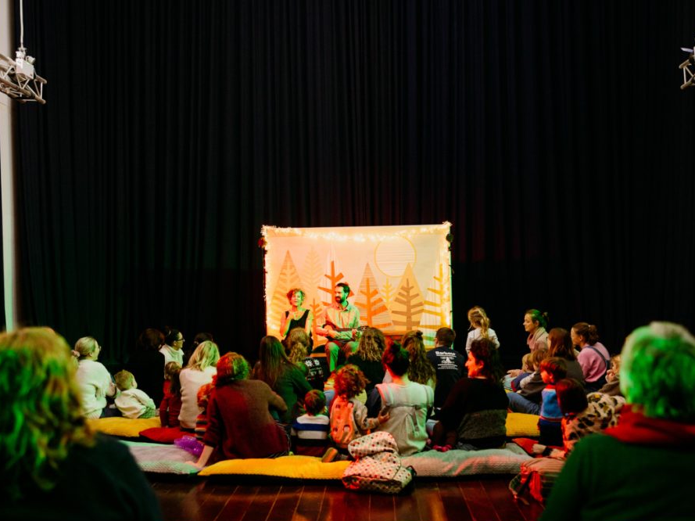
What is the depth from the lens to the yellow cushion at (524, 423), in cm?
561.7
